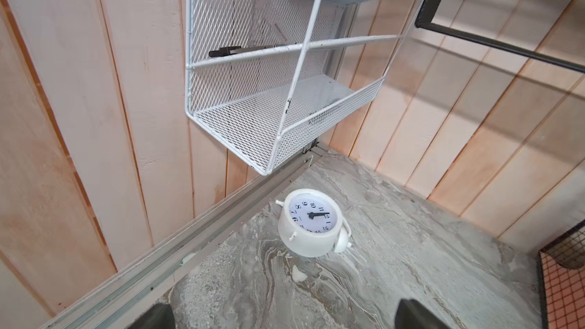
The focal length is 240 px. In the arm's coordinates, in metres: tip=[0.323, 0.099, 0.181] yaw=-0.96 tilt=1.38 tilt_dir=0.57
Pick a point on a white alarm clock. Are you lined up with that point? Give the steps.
White alarm clock: at (312, 221)
Spot straight below the gripper: below the picture
Offset right in the picture: about 0.064 m
Offset up in the picture: about 0.174 m
Picture right, in the arm's axes = (cos(yaw), sin(yaw)) = (cos(-0.96), sin(-0.96)) = (0.574, -0.819)
Picture up, in the arm's axes = (-sin(yaw), cos(yaw)) = (0.819, 0.574)
Move = offset right * picture right + offset up * picture up = 0.064 * (0.574, -0.819) + 0.174 * (0.819, 0.574) = (0.179, 0.047) m
Target = tip + move = (0.323, 0.099) + (0.179, 0.047) = (0.502, 0.146) m
Length of the move = sqrt(0.179^2 + 0.047^2) = 0.185 m
Lined up (within 0.02 m)? 0.185 >= 0.02, so no
